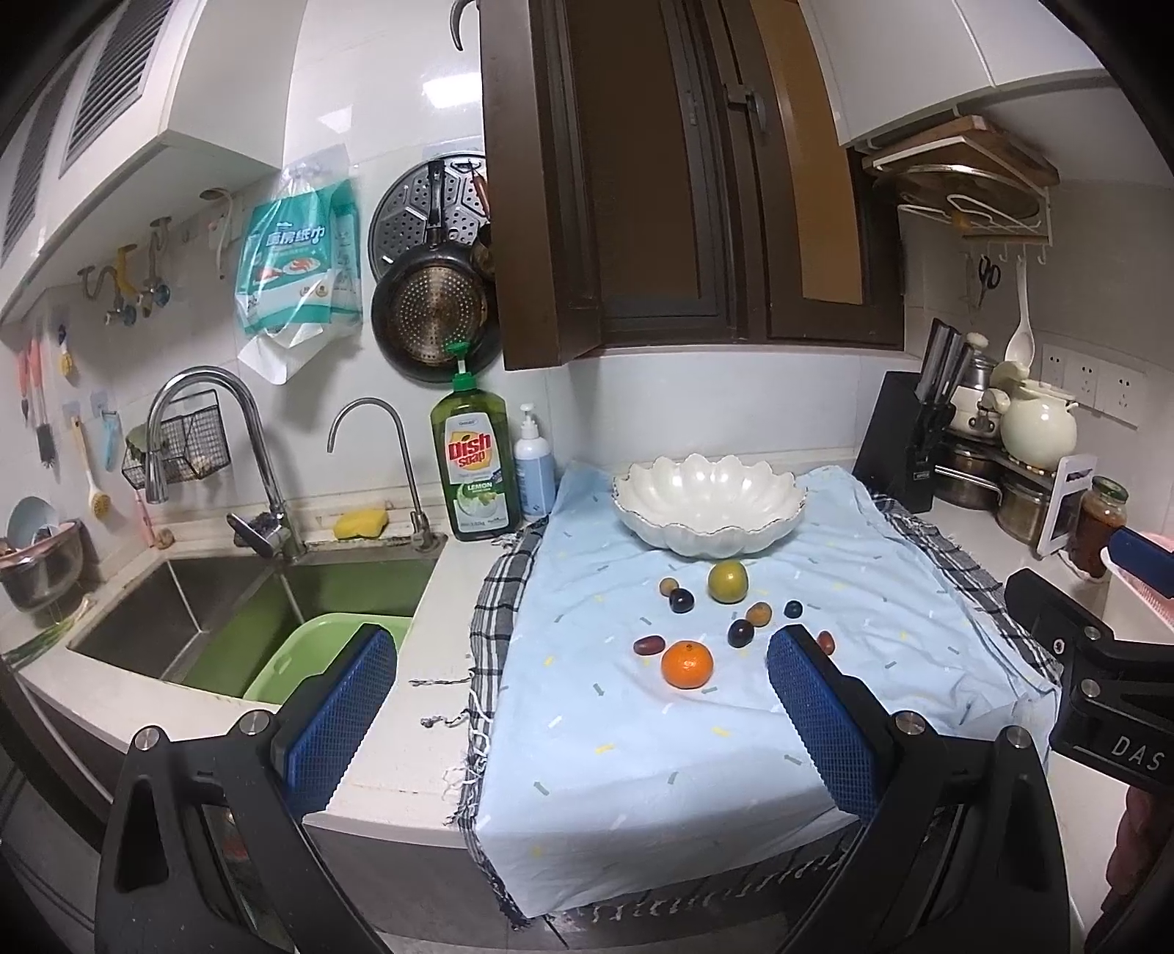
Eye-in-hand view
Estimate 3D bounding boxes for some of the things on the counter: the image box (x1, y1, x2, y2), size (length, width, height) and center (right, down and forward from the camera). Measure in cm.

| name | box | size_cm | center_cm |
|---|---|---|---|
| orange tangerine | [661, 641, 714, 689] | [4.5, 2.5, 3.1] | [9.0, 16.9, 36.9] |

